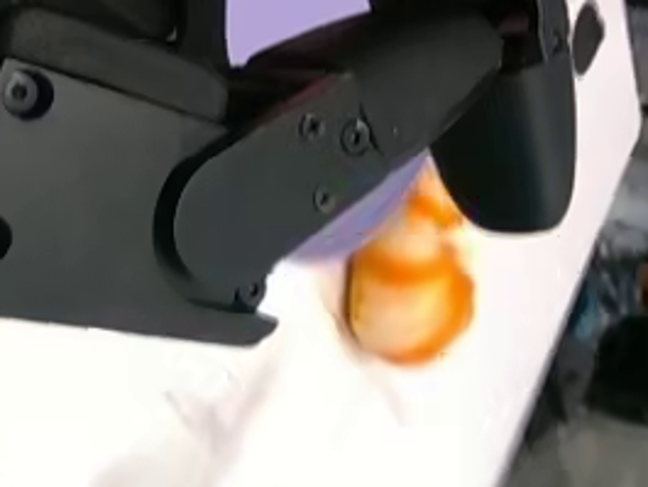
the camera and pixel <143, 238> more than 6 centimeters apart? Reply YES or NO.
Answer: YES.
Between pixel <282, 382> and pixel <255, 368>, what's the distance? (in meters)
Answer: 0.027
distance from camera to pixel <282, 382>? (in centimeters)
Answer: 49.1
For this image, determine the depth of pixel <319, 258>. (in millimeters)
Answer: 446
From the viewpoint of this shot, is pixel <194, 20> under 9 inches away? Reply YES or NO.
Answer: YES.
